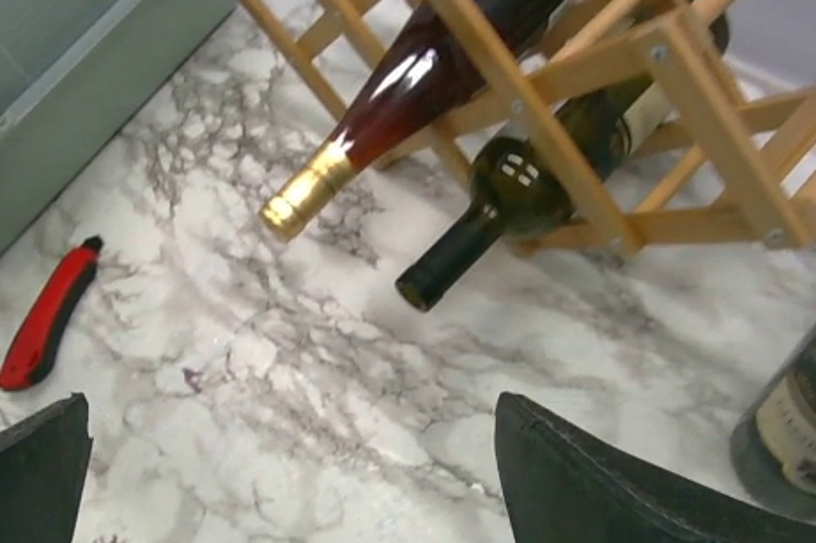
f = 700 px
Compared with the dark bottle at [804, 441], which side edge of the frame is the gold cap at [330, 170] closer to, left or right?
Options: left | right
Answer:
left
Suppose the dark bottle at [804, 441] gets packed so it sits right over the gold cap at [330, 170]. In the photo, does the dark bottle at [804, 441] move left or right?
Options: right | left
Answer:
left
